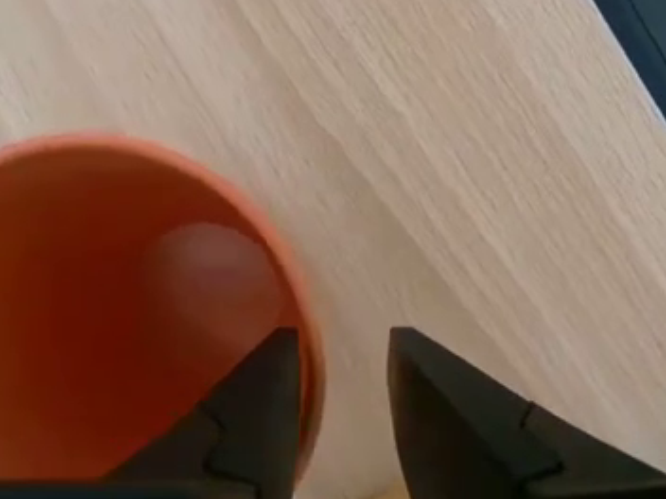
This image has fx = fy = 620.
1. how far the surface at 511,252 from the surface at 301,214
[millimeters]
71 mm.
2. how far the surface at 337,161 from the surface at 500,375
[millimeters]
90 mm.
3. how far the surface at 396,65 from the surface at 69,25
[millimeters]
116 mm.
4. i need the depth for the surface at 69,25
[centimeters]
21.0 cm.
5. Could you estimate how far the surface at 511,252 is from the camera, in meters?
0.208 m.
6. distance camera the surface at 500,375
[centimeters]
20.9 cm.
